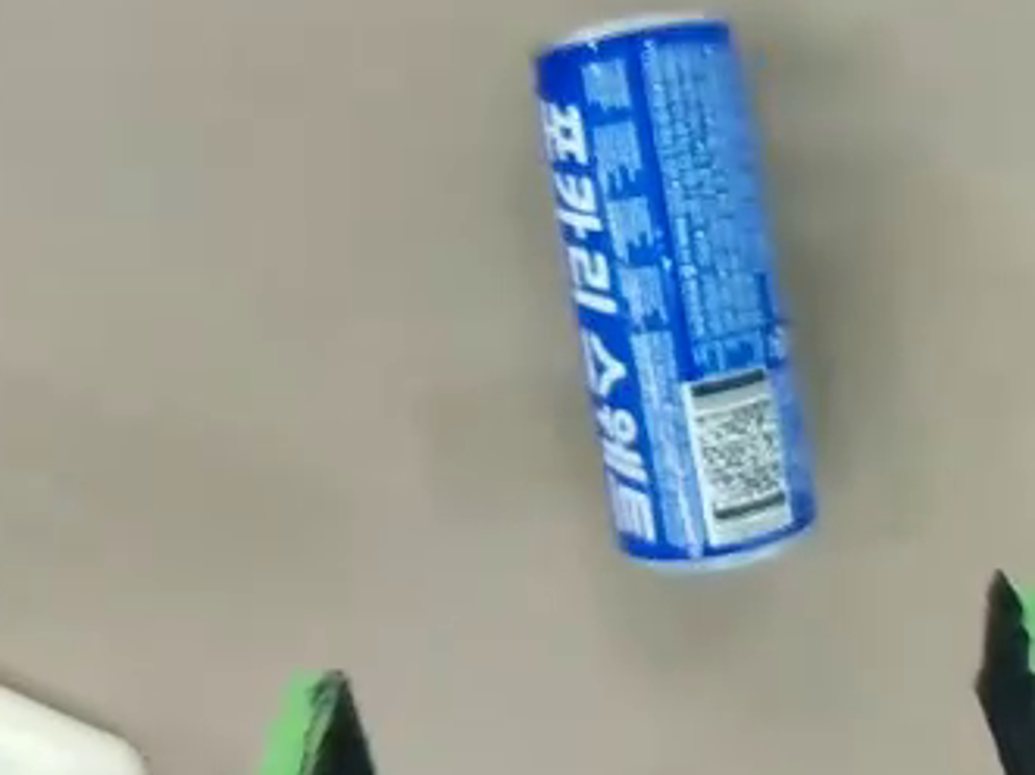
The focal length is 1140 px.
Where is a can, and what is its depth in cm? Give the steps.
Pixel: (673, 298)
Endpoints: (630, 22), (721, 564)
Size in the image = sqrt((721 - 630)^2 + (564 - 22)^2) = 550 px
Real size ≈ 13.0 cm
Depth = focal length * real size / size in the image = 1140 * 13.0 / 550 = 26.9 cm
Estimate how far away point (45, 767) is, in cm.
32.7
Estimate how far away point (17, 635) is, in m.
0.349
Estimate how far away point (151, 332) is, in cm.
32.9
